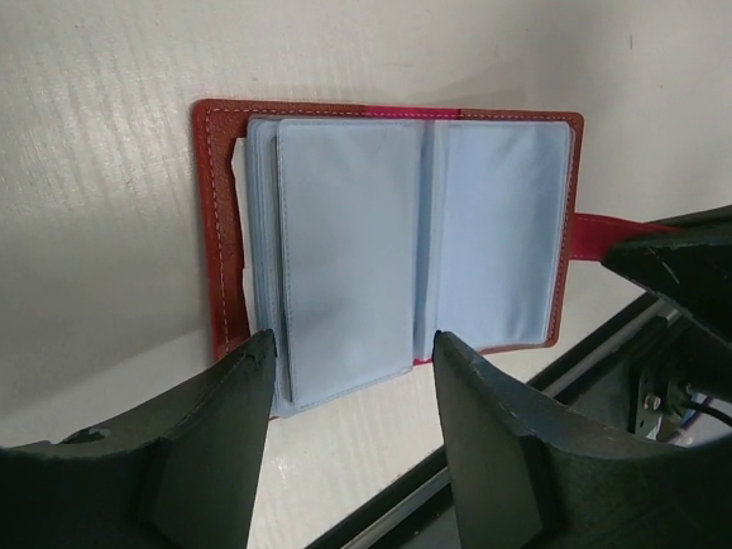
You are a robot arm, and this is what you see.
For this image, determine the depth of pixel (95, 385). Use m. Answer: Around 0.131 m.
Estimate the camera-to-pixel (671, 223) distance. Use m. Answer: Around 0.204 m.
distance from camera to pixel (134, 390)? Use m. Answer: Around 0.138 m.
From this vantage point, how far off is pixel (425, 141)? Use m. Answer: Around 0.177 m.
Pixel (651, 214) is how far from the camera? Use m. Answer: Around 0.335 m.
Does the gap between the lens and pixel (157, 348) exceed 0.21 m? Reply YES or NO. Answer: NO.
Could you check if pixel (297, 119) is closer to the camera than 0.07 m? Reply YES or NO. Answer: NO.
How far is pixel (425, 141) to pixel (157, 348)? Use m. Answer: Around 0.112 m.
